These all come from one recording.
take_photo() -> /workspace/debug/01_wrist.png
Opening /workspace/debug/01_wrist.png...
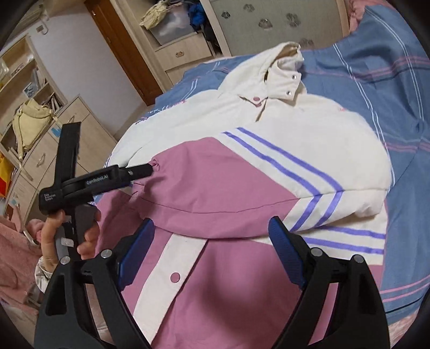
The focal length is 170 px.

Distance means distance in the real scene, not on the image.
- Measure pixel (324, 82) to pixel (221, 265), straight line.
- ~57.3 centimeters.
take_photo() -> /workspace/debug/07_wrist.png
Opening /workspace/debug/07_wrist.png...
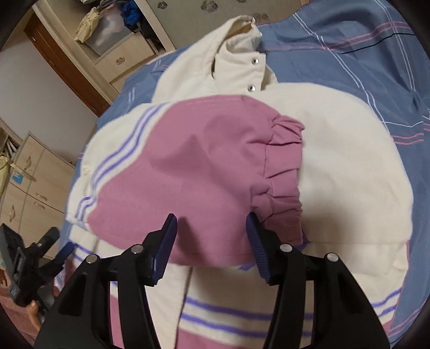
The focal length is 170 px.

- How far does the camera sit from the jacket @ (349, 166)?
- ~12.5 centimeters.
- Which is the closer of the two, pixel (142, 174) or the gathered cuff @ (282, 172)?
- The gathered cuff @ (282, 172).
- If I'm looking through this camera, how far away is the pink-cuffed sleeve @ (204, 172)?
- ~14.2 centimeters.
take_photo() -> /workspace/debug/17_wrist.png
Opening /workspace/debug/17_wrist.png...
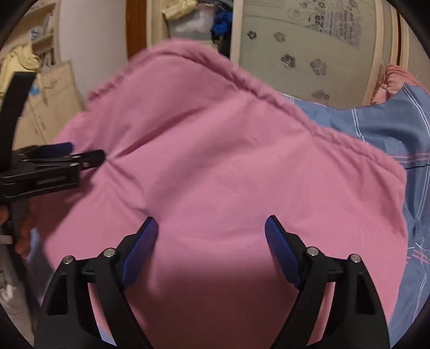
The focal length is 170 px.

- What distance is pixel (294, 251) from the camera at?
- ~7.4 centimeters.
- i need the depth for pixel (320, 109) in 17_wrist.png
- ~53.5 centimeters.
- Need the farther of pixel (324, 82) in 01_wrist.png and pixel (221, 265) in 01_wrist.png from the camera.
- Pixel (324, 82) in 01_wrist.png.
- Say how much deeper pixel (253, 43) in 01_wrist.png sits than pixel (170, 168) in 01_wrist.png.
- ~48.9 centimeters.
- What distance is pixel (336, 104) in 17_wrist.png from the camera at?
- ~66.0 centimeters.
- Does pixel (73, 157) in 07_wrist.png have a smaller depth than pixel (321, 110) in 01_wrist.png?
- No.
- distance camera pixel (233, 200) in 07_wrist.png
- ~12.8 centimeters.
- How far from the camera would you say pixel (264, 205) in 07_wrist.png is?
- ~11.7 centimeters.
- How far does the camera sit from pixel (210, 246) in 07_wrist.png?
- ~12.3 centimeters.
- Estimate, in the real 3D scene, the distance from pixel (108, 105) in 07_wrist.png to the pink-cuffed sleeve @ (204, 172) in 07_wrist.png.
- ~214.3 centimeters.
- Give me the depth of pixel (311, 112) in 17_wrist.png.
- ~49.7 centimeters.
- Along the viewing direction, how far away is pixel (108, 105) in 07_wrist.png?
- ~162.0 centimeters.
